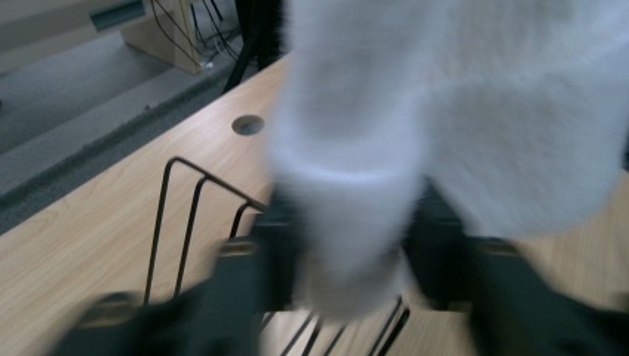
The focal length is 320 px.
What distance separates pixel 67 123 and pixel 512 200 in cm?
165.9

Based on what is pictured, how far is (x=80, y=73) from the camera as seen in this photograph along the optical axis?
1569 mm

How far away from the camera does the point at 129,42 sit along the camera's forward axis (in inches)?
69.52

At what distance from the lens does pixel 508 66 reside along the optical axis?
87 millimetres

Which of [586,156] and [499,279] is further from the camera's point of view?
[586,156]

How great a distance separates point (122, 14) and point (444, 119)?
4.902 ft

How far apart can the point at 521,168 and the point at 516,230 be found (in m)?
0.02

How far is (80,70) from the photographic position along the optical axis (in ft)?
5.21

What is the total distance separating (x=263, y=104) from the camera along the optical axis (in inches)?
20.52

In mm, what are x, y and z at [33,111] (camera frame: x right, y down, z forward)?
(-1204, -284, 1367)

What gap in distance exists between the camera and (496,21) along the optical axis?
0.275 ft

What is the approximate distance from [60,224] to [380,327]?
0.36 m

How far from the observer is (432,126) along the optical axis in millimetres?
94

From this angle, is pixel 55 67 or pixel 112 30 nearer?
pixel 112 30

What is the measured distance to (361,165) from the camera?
0.08 meters

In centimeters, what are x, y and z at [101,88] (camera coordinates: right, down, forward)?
(-100.2, -42.3, 150.2)

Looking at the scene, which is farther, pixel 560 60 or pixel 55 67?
pixel 55 67

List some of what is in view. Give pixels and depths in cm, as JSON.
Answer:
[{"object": "folded brim", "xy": [349, 223], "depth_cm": 8.2}]
